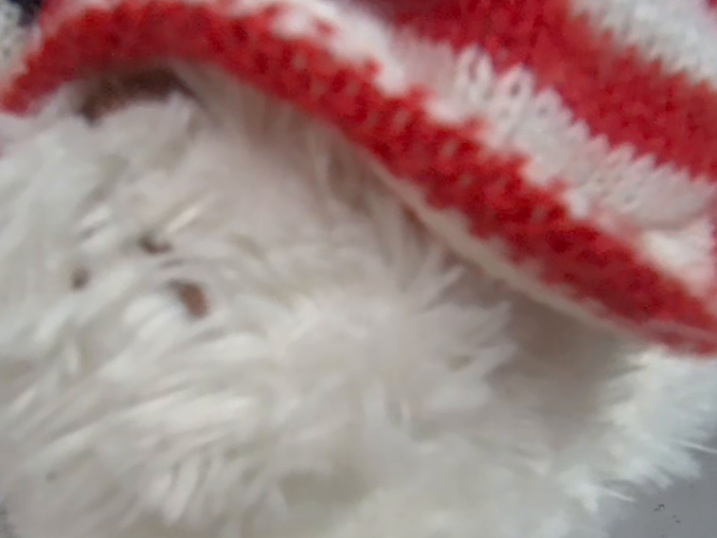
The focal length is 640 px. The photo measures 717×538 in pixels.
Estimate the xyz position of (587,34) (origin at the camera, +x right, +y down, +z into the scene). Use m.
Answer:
(0.019, -0.018, 0.063)

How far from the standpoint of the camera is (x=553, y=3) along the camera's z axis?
63 millimetres

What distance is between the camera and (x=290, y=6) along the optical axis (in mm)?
58

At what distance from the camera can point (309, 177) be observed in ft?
0.193

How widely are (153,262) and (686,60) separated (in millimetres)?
49

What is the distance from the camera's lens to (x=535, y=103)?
6.2 cm

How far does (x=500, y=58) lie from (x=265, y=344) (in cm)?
3.1

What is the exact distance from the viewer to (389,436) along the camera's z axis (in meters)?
0.061

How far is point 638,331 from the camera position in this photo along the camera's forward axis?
69mm

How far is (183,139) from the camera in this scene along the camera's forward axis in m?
0.058

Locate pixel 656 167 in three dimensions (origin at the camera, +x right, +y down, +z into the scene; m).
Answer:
(0.026, -0.008, 0.064)

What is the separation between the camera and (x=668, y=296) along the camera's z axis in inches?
2.65

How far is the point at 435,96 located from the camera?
0.059m

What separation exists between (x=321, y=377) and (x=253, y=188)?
17 mm

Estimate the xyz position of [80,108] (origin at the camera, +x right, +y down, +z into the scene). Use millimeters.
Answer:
(-27, -14, 60)
